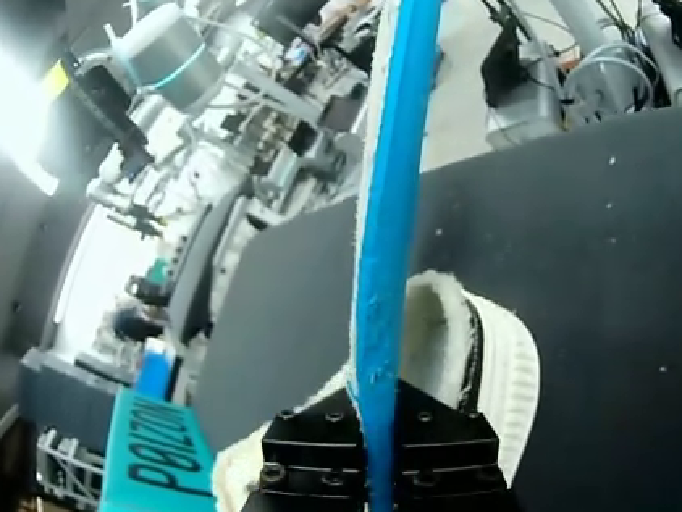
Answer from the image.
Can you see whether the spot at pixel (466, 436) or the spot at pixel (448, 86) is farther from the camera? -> The spot at pixel (448, 86)
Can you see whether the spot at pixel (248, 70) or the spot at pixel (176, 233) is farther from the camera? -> The spot at pixel (176, 233)
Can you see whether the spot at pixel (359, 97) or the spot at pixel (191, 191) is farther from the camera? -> The spot at pixel (191, 191)
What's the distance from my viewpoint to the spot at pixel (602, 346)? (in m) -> Approx. 0.11 m
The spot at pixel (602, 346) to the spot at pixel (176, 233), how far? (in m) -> Approx. 4.39 m
